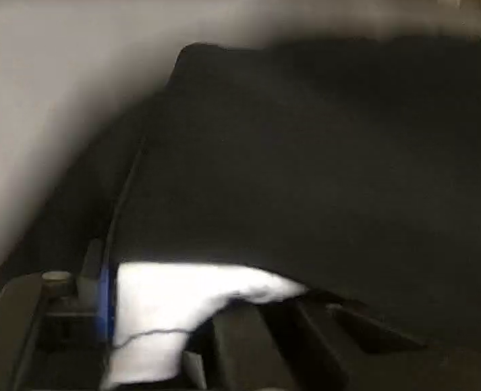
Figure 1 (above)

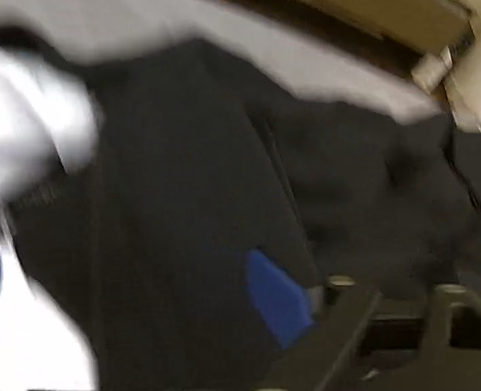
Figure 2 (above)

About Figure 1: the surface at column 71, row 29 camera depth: 13 inches
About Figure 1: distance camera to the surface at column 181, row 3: 15 inches
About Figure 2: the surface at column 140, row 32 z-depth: 17 inches
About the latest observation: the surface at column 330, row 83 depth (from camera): 22 inches
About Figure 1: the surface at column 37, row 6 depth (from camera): 14 inches
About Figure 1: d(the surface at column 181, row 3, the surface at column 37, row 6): 5 inches
